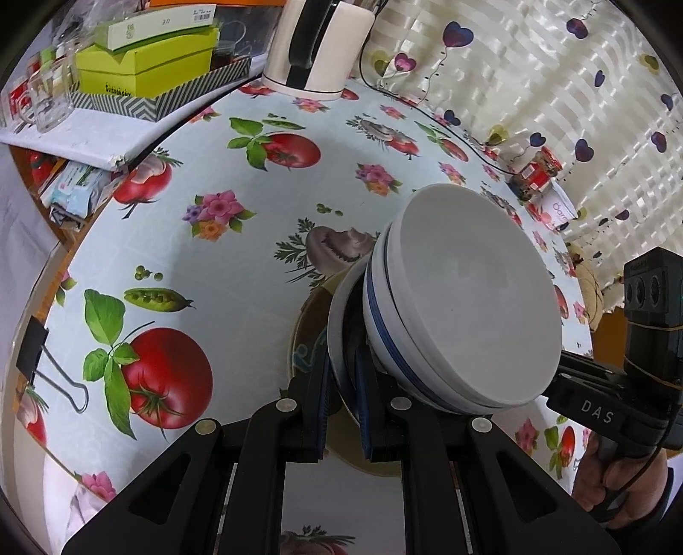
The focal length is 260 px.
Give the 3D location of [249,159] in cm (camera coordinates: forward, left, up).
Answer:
(23.4, 9.2, 13.0)

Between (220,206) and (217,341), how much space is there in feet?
0.38

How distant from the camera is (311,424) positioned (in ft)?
0.23

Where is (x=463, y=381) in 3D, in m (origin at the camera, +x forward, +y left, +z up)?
(0.082, -0.044, -0.034)

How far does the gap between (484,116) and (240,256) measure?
2.013ft

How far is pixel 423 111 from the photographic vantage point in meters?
0.48

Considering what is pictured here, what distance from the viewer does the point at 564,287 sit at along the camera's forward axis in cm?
37.8

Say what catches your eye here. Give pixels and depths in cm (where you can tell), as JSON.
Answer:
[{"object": "tomato-and-flower oilcloth", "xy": [239, 239], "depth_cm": 19.4}, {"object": "binder clip", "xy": [47, 363]}, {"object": "striped tray", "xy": [167, 105], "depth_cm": 21.8}, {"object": "cream plate", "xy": [305, 337], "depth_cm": 14.5}, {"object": "white kettle", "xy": [318, 43]}, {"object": "white plate", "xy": [337, 337], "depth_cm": 11.8}]

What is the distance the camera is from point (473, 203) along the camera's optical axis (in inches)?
5.07

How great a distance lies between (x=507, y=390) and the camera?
8.9cm

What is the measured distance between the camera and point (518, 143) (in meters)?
0.46

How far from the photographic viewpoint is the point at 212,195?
0.663 feet

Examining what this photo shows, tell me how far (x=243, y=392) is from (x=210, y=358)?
0.03 m

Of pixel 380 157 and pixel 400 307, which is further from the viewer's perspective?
pixel 380 157

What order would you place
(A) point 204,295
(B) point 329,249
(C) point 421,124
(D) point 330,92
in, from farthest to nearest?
(C) point 421,124 > (D) point 330,92 > (B) point 329,249 > (A) point 204,295

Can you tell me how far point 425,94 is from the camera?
1.474 ft

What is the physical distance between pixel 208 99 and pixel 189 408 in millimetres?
399

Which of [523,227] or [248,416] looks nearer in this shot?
[248,416]
